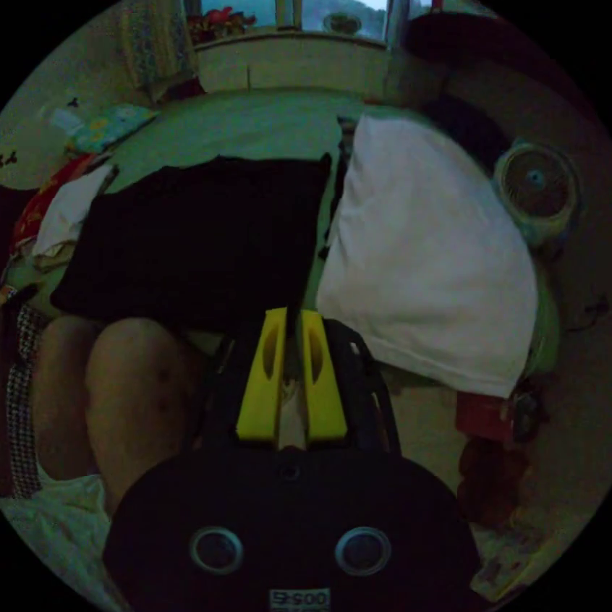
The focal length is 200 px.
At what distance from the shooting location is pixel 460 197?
0.324 meters

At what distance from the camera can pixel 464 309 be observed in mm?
293

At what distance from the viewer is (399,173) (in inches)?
14.04

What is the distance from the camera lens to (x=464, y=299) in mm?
295

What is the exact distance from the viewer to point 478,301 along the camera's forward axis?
289 millimetres

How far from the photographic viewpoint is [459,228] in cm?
31.4

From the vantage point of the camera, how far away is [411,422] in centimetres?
91.8

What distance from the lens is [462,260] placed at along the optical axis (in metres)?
0.304

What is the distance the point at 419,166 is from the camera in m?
0.352
